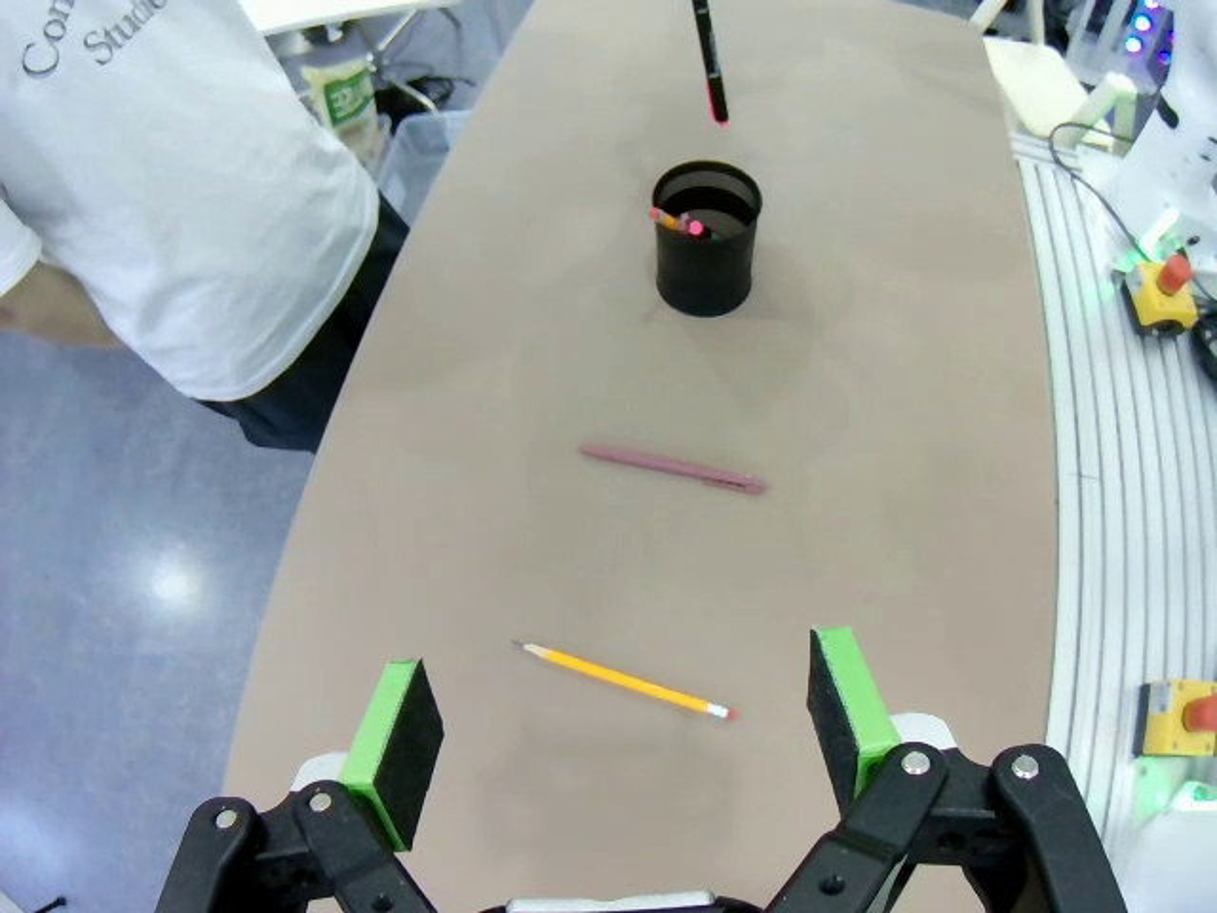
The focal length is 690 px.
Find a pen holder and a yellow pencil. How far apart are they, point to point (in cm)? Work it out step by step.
Pen holder: pixel (704, 280), depth ~ 51.7 cm
Yellow pencil: pixel (546, 655), depth ~ 46.8 cm
Gap across the image ~ 29.9 cm
Depth gap = 51.7 - 46.8 = 4.9 cm
Straight-line distance = sqrt(gap across the image**2 + depth gap**2) = sqrt(29.9**2 + 4.9**2) = 30.3 cm
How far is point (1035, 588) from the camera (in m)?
0.452
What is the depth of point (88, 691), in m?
1.437
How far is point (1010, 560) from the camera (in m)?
0.462
